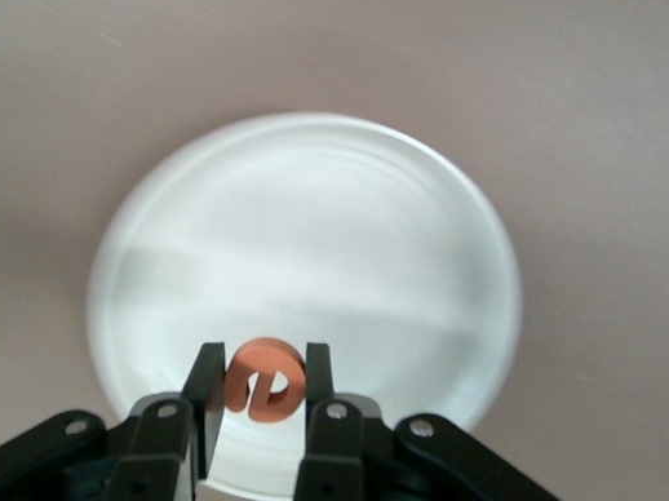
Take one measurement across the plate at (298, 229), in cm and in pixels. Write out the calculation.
True span ≈ 20.5 cm
Opposite edges: (96, 260), (516, 274)
Span in pixels = √((516 − 96)² + (274 − 260)²) = 420 px
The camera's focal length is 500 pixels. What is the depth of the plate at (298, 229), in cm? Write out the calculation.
Distance from the camera = focal length × true span ÷ span in pixels = 500 × 20.5 ÷ 420 = 24.4 cm
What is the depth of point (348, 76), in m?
0.237
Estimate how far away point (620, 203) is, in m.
0.261
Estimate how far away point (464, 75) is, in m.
0.241
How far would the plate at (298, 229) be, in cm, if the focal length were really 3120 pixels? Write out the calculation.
Distance from the camera = focal length × true span ÷ span in pixels = 3120 × 20.5 ÷ 420 = 152.3 cm
